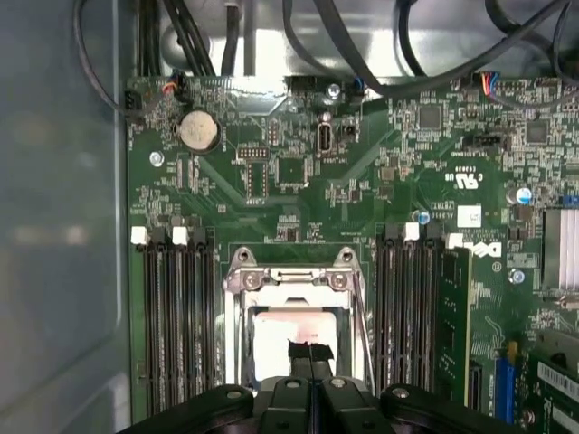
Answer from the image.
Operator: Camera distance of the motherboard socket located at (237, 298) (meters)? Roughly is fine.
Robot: 0.19
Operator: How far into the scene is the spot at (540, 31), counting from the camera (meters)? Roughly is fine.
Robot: 0.19
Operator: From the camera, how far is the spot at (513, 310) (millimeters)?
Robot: 197
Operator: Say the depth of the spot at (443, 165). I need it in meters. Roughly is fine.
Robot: 0.19
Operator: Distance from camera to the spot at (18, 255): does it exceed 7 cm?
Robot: yes
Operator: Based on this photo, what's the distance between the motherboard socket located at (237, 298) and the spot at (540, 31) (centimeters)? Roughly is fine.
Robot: 22
